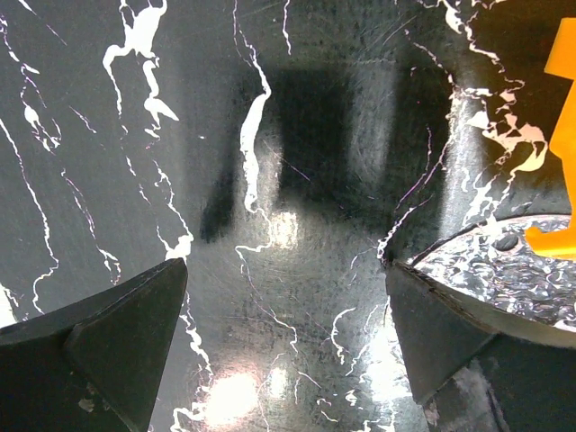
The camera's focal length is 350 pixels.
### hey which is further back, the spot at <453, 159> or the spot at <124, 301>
spot at <453, 159>

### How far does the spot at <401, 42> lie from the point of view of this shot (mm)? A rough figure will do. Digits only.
111

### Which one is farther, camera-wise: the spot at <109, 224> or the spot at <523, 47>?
spot at <109, 224>

